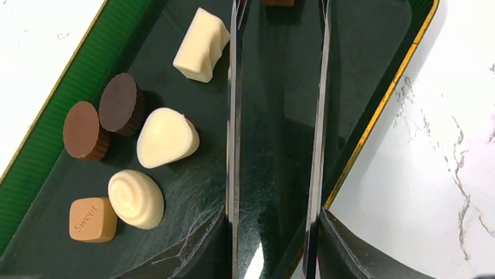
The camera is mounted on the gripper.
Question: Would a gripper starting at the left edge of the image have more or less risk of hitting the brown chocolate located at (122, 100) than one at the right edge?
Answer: more

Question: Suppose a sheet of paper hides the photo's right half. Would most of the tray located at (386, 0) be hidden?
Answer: yes

